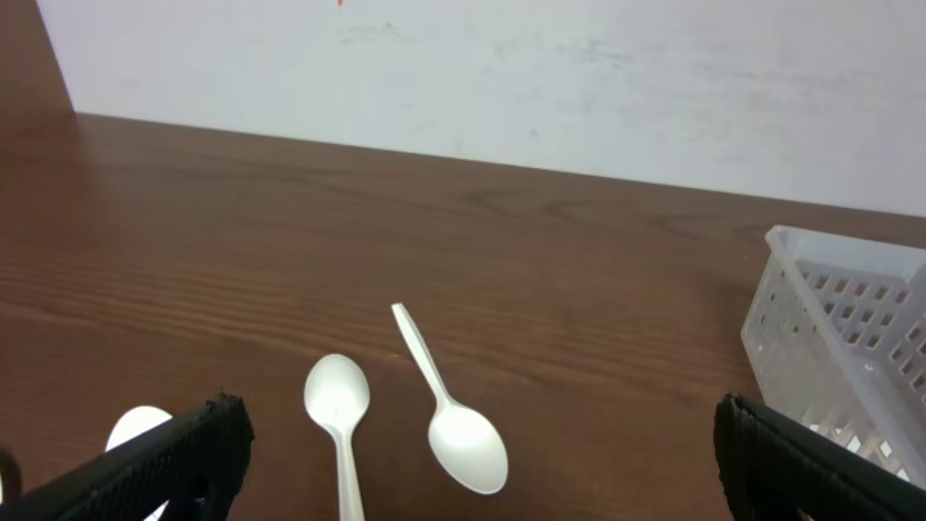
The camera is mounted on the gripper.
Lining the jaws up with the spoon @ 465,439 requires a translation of 0.006 m left and 0.140 m down.
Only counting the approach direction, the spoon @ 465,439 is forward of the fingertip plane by 0.125 m.
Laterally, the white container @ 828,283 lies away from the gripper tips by 0.245 m right.
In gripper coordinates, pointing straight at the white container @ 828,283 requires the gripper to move down.
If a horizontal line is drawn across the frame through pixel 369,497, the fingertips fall above it.
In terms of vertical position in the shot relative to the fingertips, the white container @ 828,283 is further up.
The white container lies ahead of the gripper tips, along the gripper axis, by 0.227 m.
